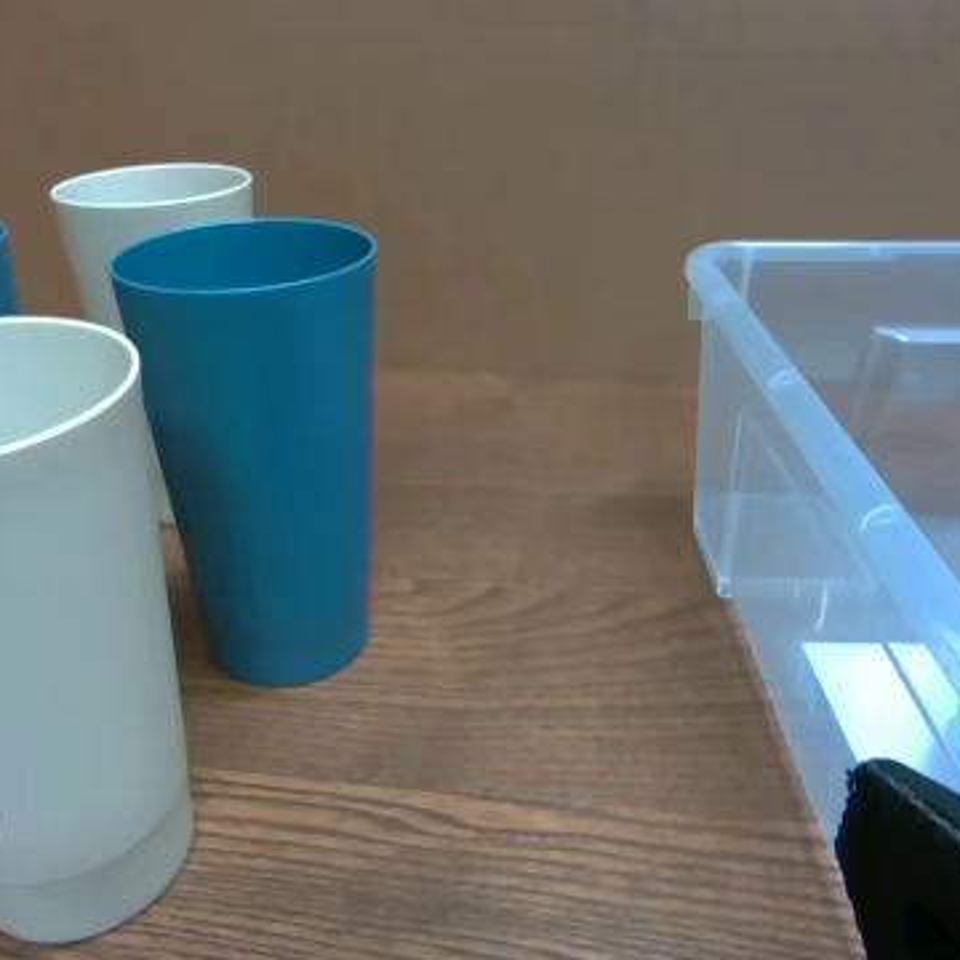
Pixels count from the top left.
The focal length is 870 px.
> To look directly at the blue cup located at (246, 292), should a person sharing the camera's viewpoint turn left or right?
Left.
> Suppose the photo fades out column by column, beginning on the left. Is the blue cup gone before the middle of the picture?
Yes.
